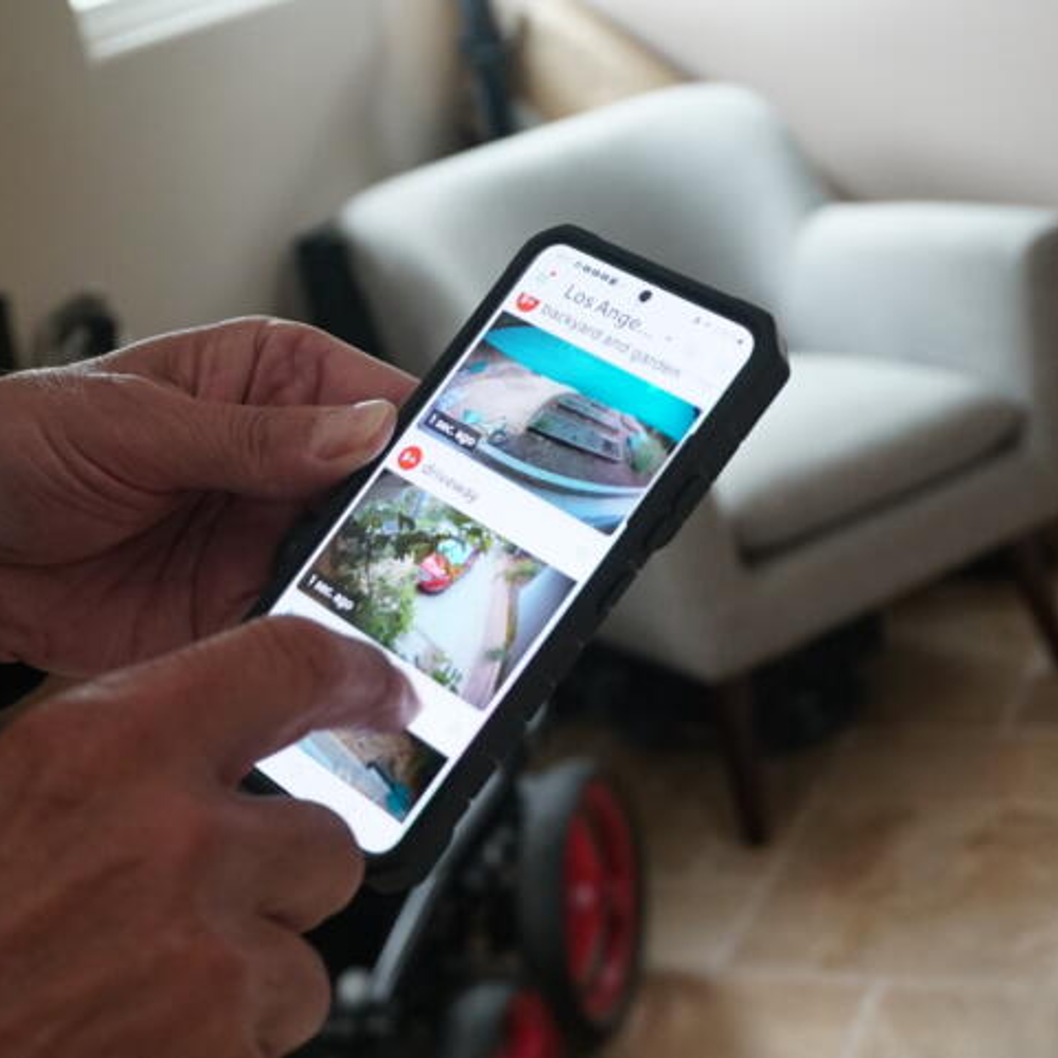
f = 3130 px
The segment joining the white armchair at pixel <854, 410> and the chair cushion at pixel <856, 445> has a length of 8 centimetres.
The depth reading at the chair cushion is 417 centimetres.
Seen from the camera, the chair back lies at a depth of 423 centimetres.
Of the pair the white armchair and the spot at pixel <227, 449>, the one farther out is the white armchair.
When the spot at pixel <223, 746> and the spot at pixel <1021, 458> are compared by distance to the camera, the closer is the spot at pixel <223, 746>.
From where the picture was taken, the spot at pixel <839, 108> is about 510 centimetres away.
